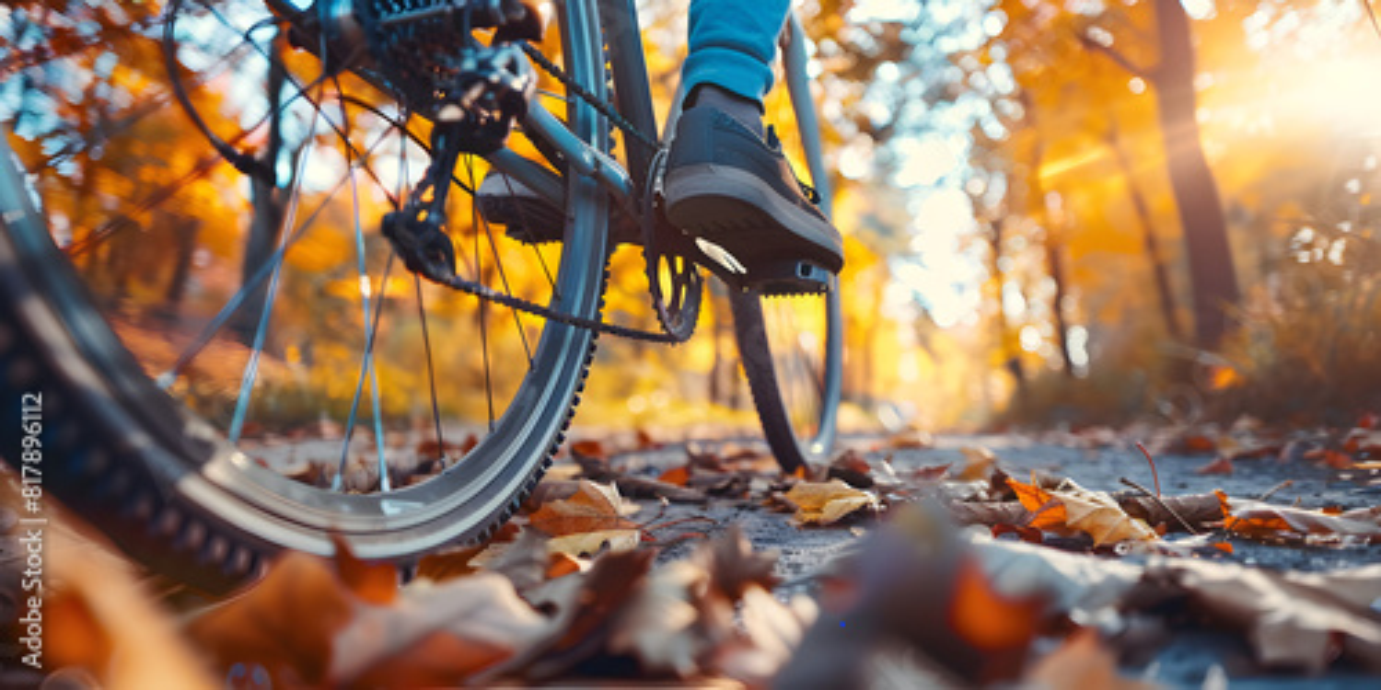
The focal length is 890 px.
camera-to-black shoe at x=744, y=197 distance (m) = 0.909
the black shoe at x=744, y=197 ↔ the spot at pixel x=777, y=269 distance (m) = 0.183
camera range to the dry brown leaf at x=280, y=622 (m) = 0.461
